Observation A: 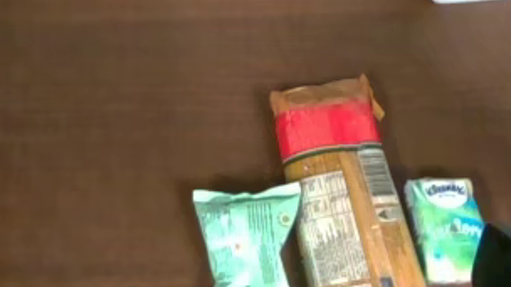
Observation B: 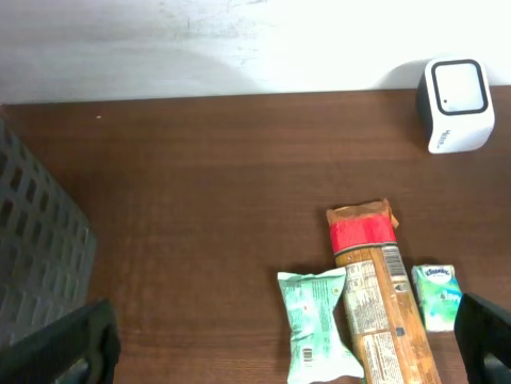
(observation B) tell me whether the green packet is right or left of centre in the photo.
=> Right.
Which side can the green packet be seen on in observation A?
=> Right.
